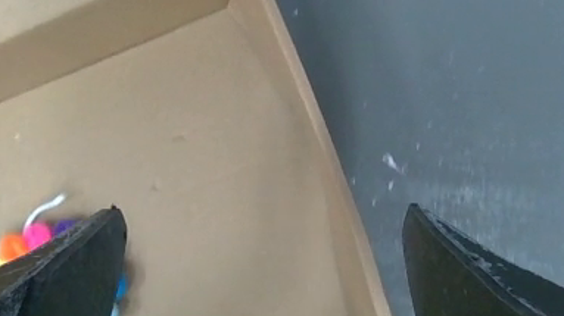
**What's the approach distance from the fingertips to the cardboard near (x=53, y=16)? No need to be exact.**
Approx. 11cm.

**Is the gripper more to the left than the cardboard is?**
No.

